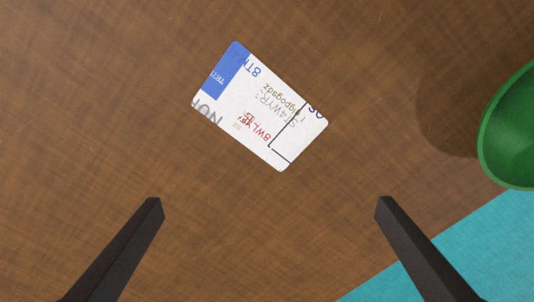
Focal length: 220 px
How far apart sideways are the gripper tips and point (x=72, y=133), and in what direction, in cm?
left by 14.9
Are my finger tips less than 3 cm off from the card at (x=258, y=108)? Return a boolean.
False
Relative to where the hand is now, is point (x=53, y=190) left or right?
left
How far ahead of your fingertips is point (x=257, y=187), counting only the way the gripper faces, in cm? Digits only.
7.6
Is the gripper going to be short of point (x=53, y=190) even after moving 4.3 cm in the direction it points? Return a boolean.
True
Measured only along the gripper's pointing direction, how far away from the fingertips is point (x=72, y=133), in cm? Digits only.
7.9
